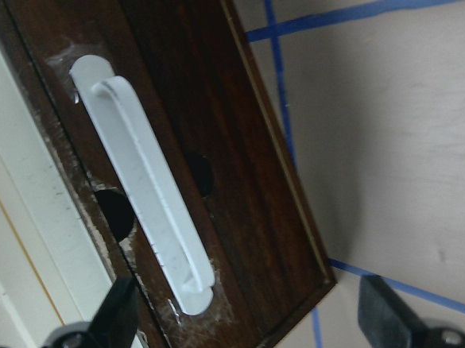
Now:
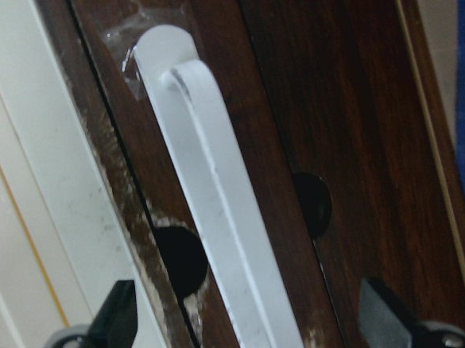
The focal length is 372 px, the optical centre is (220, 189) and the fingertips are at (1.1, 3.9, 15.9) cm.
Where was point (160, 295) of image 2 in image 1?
[103, 238]
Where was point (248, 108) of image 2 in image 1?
[150, 110]
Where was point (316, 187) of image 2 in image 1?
[201, 162]
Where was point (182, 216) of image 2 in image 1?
[113, 182]
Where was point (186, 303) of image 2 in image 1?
[122, 244]
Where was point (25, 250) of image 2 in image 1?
out of view
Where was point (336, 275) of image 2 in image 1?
[222, 221]
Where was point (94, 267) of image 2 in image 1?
[51, 222]
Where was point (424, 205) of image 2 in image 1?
[271, 173]
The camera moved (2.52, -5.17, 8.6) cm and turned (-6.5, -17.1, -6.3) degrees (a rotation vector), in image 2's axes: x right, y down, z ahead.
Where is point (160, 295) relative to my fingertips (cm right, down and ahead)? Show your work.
In image 1: (103, 238)
Lens distortion: small
Corrected for the turn = (103, 238) rotated by (6.5, 17.1, 6.3) degrees = (216, 188)
Parallax in y = 188 - 295 = -107 px
Pixels from centre = 188 - 189 = -1 px
Depth = (focal length × move down - pixels from centre × move ahead) / parallax = (372 × (-5.17) - (-1) × 8.6) / (-107) = (-1923.24 - (-8.6)) / (-107) = -1914.64 / (-107) = 17.9 cm
Right of the camera = (x - centre x) × depth / focal length = (160 - 220) × 17.9 / 372 = -2.9 cm
Down from the camera = (y - centre y) × depth / focal length = (295 - 189) × 17.9 / 372 = 5.1 cm
Offset = (right, down, depth) - fingertips = (-2.9, 5.1, 17.9) - (1.1, 3.9, 15.9) = (-4.0, 1.2, 2.0) cm
Between the fingers? no
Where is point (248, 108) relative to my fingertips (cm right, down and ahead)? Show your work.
In image 1: (150, 110)
Lens distortion: small
Corrected for the turn = (150, 110) rotated by (6.5, 17.1, 6.3) degrees = (273, 64)
Parallax in y = 64 - 108 = -44 px
Pixels from centre = 64 - 189 = -125 px
Depth = (focal length × move down - pixels from centre × move ahead) / parallax = (372 × (-5.17) - (-125) × 8.6) / (-44) = (-1923.24 - (-1075)) / (-44) = -848.24 / (-44) = 19.3 cm
Right of the camera = (x - centre x) × depth / focal length = (248 - 220) × 19.3 / 372 = 1.5 cm
Down from the camera = (y - centre y) × depth / focal length = (108 - 189) × 19.3 / 372 = -4.2 cm
Offset = (right, down, depth) - fingertips = (1.5, -4.2, 19.3) - (1.1, 3.9, 15.9) = (0.4, -8.1, 3.4) cm
Between the fingers? no
